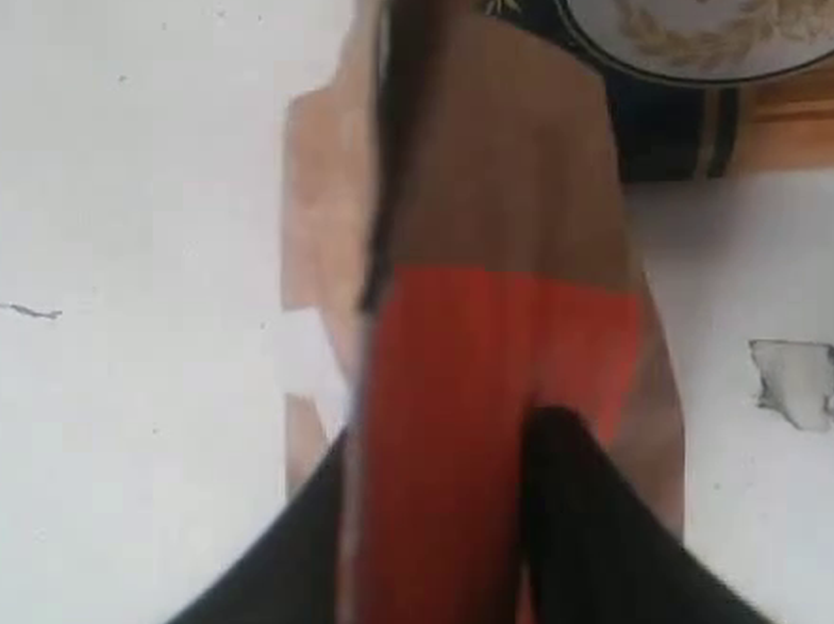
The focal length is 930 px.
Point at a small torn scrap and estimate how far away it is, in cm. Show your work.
Location: (800, 370)
Edges: (797, 343), (803, 429)
Size in the image = sqrt((803 - 797)**2 + (429 - 343)**2) = 86 px
True size ~ 2.0 cm
Depth = focal length * true size / size in the image = 930 * 2.0 / 86 = 21.6 cm
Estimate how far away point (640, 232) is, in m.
0.23
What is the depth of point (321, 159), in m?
0.25
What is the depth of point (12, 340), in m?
0.27
